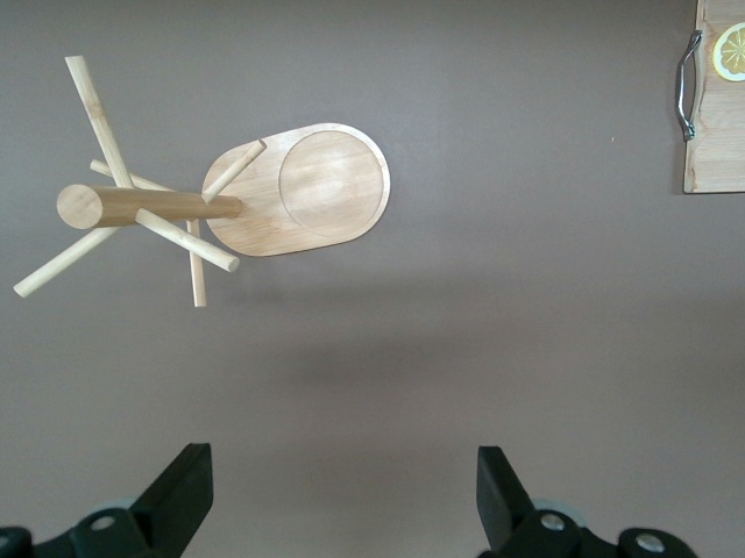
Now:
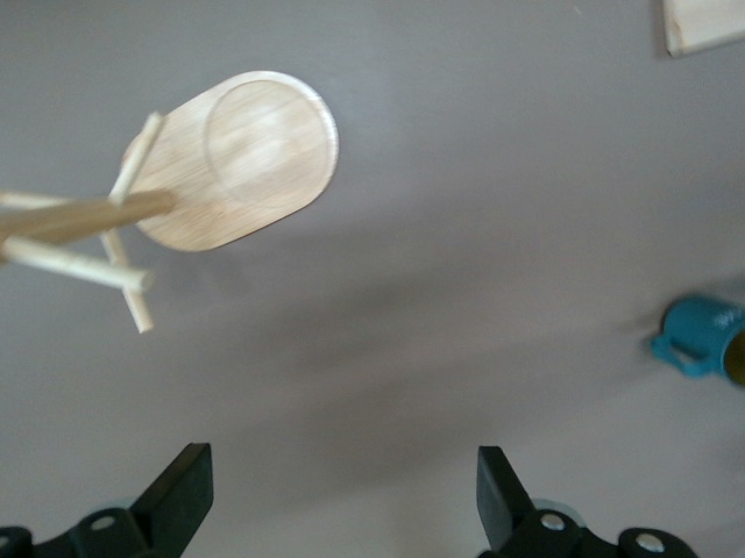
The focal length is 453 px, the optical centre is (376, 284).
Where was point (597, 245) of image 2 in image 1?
[591, 338]
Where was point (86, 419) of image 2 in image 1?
[108, 375]
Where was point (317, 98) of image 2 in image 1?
[381, 156]
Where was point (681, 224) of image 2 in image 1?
[670, 338]
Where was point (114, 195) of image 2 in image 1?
[207, 194]
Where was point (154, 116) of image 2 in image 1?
[258, 141]
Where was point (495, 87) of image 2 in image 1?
[531, 183]
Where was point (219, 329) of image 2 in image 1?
[245, 326]
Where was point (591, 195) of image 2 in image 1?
[595, 293]
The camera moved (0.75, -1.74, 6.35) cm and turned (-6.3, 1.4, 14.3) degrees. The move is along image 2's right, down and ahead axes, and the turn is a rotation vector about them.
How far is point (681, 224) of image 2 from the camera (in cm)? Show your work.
In image 1: (670, 338)
Lens distortion: small
With the camera's turn undone = (670, 338) rotated by (6.3, -1.4, -14.3) degrees = (653, 216)
Shift in x = 653 - 681 = -28 px
Pixels from centre = 653 - 376 = 277 px
Depth = (focal length * move right - pixels from centre * move ahead) / shift = (453 * 0.75 - 277 * 6.35) / (-28) = (339.75 - 1758.95) / (-28) = -1419.2 / (-28) = 50.7 cm
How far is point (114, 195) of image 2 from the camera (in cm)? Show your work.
In image 1: (207, 194)
Lens distortion: small
With the camera's turn undone = (207, 194) rotated by (6.3, -1.4, -14.3) degrees = (166, 188)
Shift in x = 166 - 114 = 52 px
Pixels from centre = 166 - 376 = -210 px
Depth = (focal length * move right - pixels from centre * move ahead) / shift = (453 * 0.75 - (-210) * 6.35) / 52 = (339.75 - (-1333.5)) / 52 = 1673.25 / 52 = 32.2 cm
